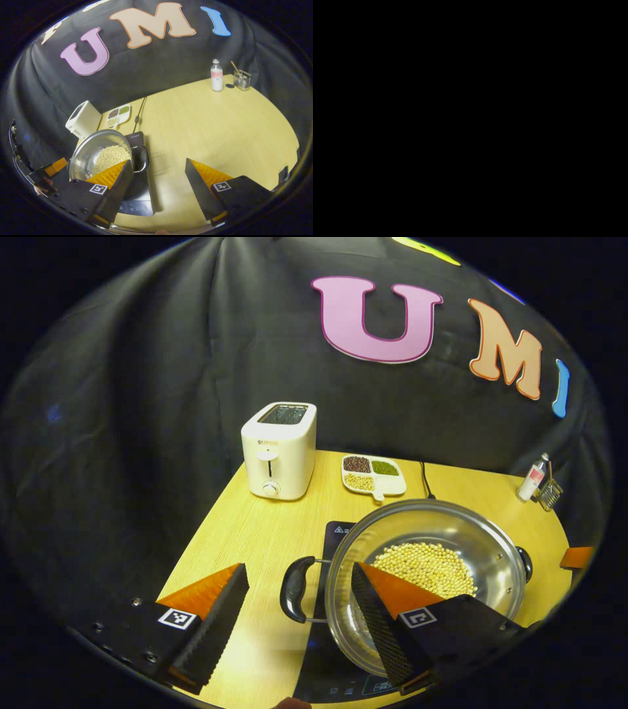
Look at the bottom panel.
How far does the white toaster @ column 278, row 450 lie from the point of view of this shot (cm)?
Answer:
34.0 centimetres
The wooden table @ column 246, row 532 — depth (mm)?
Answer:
334 millimetres
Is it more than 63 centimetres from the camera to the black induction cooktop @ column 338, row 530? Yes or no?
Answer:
no
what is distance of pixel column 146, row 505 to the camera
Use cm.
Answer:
37.7 centimetres
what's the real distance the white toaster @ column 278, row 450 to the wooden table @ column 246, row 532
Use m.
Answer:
0.169 metres
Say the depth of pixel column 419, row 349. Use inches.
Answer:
14.9 inches
